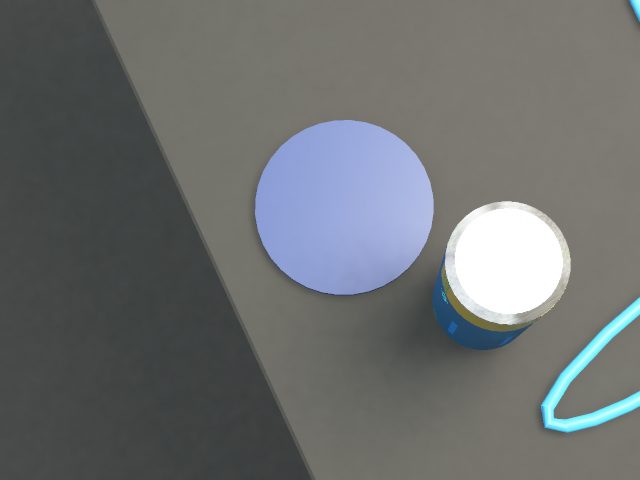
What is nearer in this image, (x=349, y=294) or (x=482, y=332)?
(x=482, y=332)

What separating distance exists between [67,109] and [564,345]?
85.7 cm

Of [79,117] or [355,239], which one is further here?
[79,117]

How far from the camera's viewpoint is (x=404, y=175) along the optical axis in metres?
0.62

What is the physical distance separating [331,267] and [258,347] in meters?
0.06

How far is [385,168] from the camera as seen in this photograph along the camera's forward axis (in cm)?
61.7

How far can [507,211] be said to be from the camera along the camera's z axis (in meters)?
0.48

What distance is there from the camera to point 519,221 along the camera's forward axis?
0.48 metres

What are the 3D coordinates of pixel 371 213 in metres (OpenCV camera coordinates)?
(0.028, -0.014, 0.613)

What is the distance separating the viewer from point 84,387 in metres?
1.25

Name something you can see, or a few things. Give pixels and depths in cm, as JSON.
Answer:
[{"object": "can", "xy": [499, 274], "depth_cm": 47.3}]

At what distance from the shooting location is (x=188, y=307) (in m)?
1.26

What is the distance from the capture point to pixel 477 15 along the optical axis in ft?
2.08

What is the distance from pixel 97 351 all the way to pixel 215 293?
0.15m

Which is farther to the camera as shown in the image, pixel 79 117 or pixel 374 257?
pixel 79 117

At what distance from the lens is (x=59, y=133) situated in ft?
4.29

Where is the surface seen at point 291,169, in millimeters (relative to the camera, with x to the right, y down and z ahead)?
(-16, -39, 620)

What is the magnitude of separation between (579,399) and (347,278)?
13.8cm
